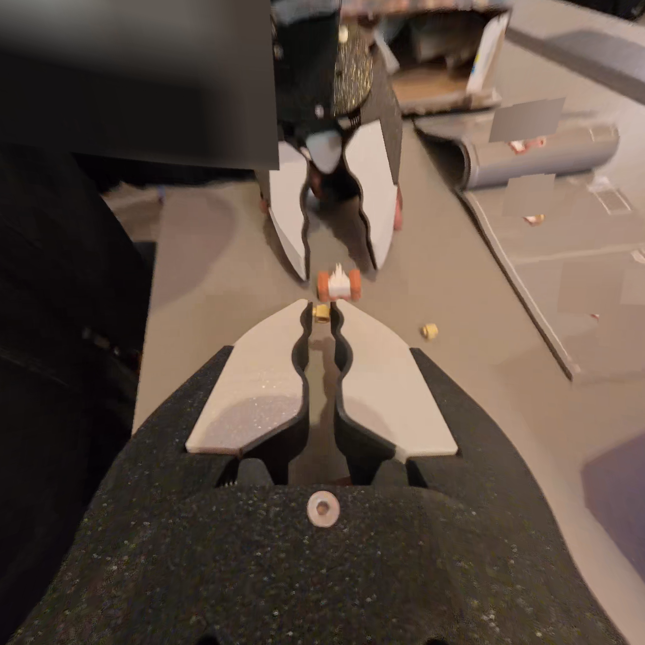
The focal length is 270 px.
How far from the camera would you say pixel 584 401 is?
15.7 cm

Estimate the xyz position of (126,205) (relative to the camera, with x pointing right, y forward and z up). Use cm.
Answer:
(-129.2, 178.7, 77.5)

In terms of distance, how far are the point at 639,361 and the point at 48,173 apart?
1.399 ft

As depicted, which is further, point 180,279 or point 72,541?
point 180,279

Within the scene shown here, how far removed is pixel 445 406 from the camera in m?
0.07

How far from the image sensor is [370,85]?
16.8 cm

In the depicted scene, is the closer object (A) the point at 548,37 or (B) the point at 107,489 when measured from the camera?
(B) the point at 107,489

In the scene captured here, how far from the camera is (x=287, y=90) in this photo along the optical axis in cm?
17.2

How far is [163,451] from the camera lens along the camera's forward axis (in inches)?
2.44

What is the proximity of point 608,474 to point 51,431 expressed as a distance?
298 millimetres

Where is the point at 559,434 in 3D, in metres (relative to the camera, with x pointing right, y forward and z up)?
(0.131, 0.149, -0.062)

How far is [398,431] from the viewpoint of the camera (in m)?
0.07

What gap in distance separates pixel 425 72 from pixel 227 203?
1.259ft

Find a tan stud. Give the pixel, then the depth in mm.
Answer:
(321,312), 150 mm

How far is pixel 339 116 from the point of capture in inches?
6.91

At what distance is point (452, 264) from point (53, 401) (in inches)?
11.20

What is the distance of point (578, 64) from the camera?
38.6 centimetres

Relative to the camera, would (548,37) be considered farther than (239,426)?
Yes
